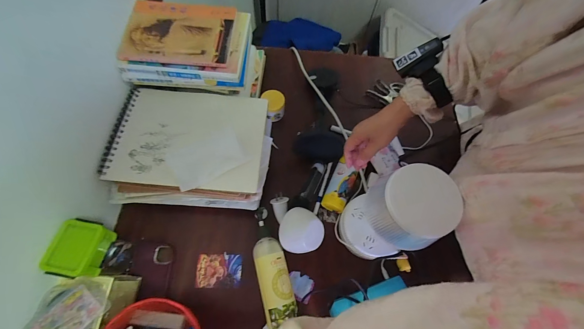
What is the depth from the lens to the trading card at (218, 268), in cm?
52.7
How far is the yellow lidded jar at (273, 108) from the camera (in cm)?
63.7
